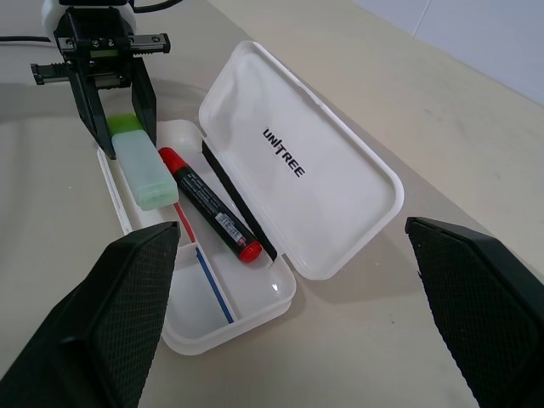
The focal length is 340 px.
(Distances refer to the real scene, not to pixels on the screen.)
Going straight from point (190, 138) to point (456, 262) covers 287 millimeters.
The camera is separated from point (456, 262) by 76 millimeters.
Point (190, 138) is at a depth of 327 millimeters.
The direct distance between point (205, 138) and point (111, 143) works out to 90 millimeters.
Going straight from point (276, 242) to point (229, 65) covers 165 millimeters.
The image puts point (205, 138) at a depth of 323 millimeters.
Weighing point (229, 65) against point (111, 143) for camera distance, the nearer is point (111, 143).
